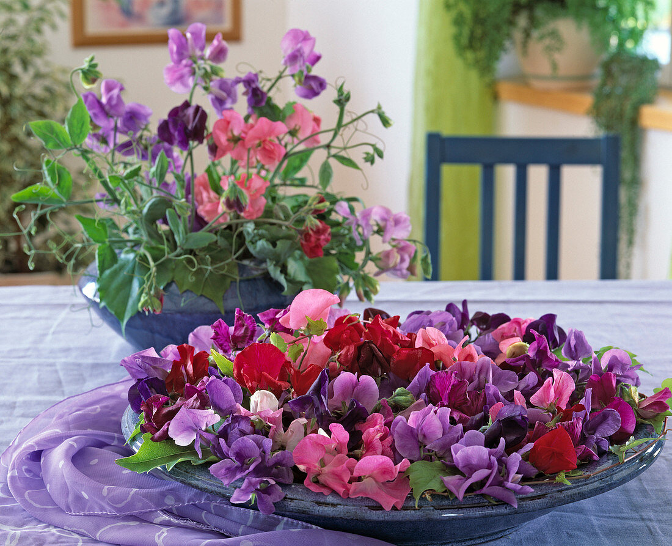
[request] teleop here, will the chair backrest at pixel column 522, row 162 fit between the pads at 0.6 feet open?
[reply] no
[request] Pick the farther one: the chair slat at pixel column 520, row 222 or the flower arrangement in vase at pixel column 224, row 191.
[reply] the chair slat
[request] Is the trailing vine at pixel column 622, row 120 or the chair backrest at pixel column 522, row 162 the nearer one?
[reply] the chair backrest
